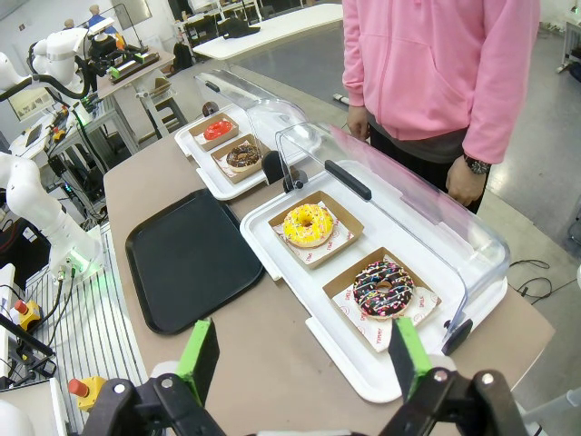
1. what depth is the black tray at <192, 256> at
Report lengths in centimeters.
around 67.0 cm
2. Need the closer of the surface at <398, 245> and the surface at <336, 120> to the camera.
the surface at <398, 245>
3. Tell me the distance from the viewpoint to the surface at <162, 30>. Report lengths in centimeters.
around 433.4 cm
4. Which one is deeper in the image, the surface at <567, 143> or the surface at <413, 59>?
the surface at <567, 143>
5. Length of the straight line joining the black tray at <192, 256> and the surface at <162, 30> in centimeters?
around 520.9 cm
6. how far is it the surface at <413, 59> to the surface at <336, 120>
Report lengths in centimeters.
around 195.0 cm
